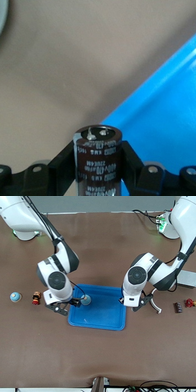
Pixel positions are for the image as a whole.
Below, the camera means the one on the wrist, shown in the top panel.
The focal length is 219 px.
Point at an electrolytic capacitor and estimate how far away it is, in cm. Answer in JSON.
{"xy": [98, 169], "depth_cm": 12.4}
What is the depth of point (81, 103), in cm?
25.5
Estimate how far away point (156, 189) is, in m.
0.094
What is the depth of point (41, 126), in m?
0.266
